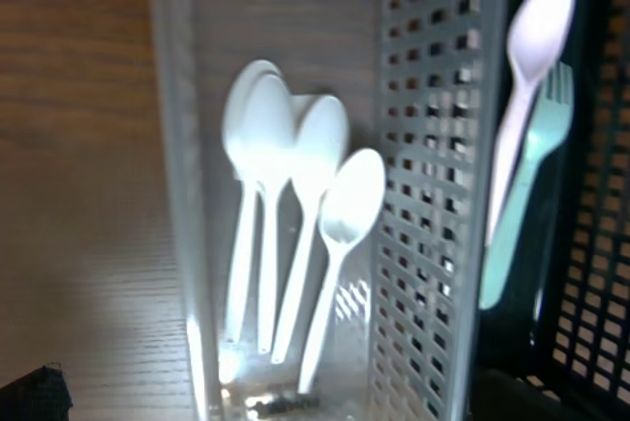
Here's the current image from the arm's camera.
Please say distance from gripper finger tip until the white plastic spoon at <350, 206>. Tell me briefly. Answer: Measured at the fingertips, my distance to the white plastic spoon at <350, 206> is 17.2 cm.
